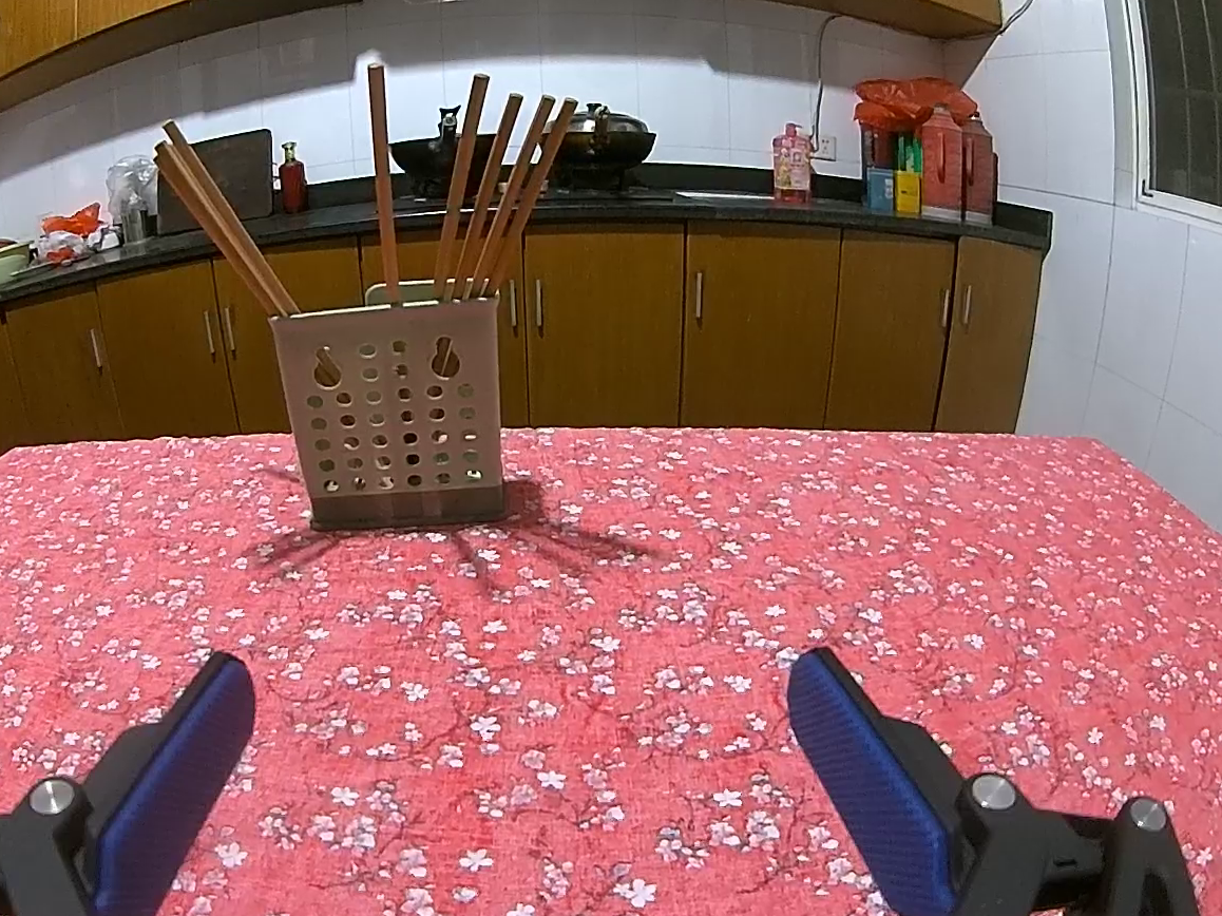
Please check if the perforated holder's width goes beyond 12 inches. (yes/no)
no
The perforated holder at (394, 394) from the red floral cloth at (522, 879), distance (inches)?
~10.6 inches
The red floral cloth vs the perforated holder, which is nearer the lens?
the red floral cloth
